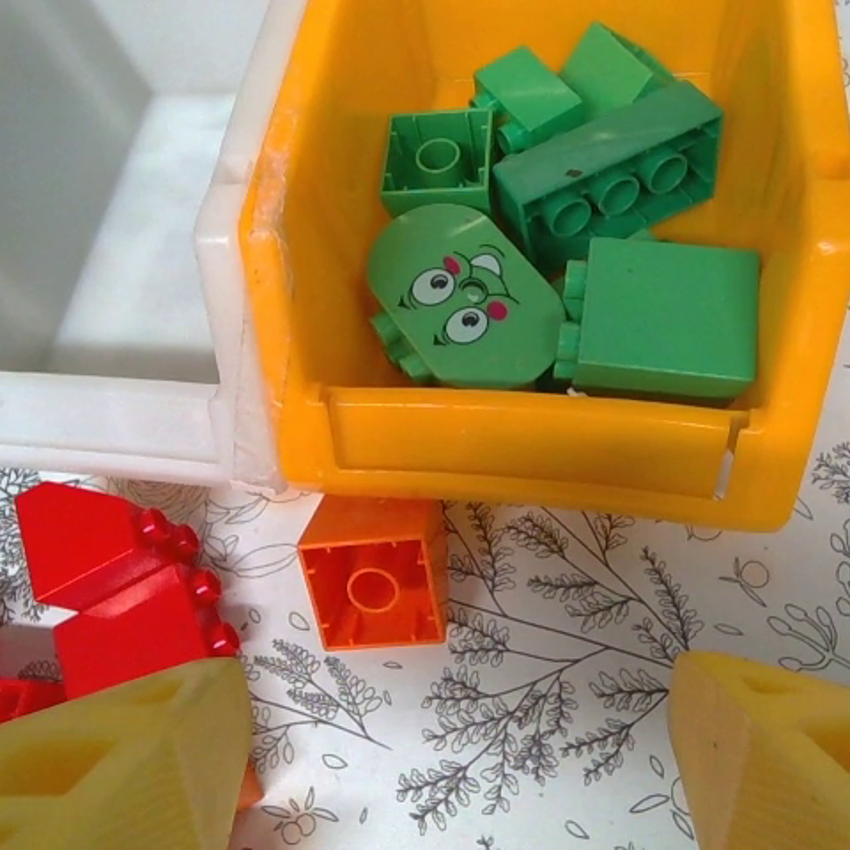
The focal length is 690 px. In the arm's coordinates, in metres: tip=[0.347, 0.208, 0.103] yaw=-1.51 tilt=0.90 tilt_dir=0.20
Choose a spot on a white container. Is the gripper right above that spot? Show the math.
White container: at (59, 133)
Going straight down, the gripper lands at: (521, 717)
Error right in the picture ≈ -0.140 m
Error up in the picture ≈ 0.184 m
Picture right, in the arm's axes = (cos(yaw), sin(yaw)) = (cos(-1.51), sin(-1.51)) = (0.061, -0.998)
Picture up, in the arm's axes = (-sin(yaw), cos(yaw)) = (0.998, 0.061)
Move = error right × picture right + error up × picture up = -0.140 × (0.061, -0.998) + 0.184 × (0.998, 0.061) = (0.175, 0.151) m
Goal = tip + move = (0.347, 0.208) + (0.175, 0.151) = (0.522, 0.359) m
Distance to move = √(0.175² + 0.151²) = 0.231 m
Lined up (within 0.02 m)? 0.231 ≥ 0.02, so no
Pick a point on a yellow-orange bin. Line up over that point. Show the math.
Yellow-orange bin: at (362, 432)
Going straight down, the gripper lands at: (521, 717)
Error right in the picture ≈ -0.029 m
Error up in the picture ≈ 0.061 m
Picture right, in the arm's axes = (cos(yaw), sin(yaw)) = (cos(-1.51), sin(-1.51)) = (0.061, -0.998)
Picture up, in the arm's axes = (-sin(yaw), cos(yaw)) = (0.998, 0.061)
Move = error right × picture right + error up × picture up = -0.029 × (0.061, -0.998) + 0.061 × (0.998, 0.061) = (0.059, 0.033) m
Goal = tip + move = (0.347, 0.208) + (0.059, 0.033) = (0.406, 0.241) m
Distance to move = √(0.059² + 0.033²) = 0.068 m
Lined up to begin with (within 0.02 m)? 0.068 ≥ 0.02, so no
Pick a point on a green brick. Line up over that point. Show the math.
Green brick: at (661, 323)
Going straight down, the gripper lands at: (521, 717)
Error right in the picture ≈ 0.041 m
Error up in the picture ≈ 0.078 m
Picture right, in the arm's axes = (cos(yaw), sin(yaw)) = (cos(-1.51), sin(-1.51)) = (0.061, -0.998)
Picture up, in the arm's axes = (-sin(yaw), cos(yaw)) = (0.998, 0.061)
Move = error right × picture right + error up × picture up = 0.041 × (0.061, -0.998) + 0.078 × (0.998, 0.061) = (0.080, -0.036) m
Goal = tip + move = (0.347, 0.208) + (0.080, -0.036) = (0.427, 0.172) m
Distance to move = √(0.080² + (-0.036)²) = 0.088 m
Lined up to begin with (within 0.02 m)? 0.088 ≥ 0.02, so no
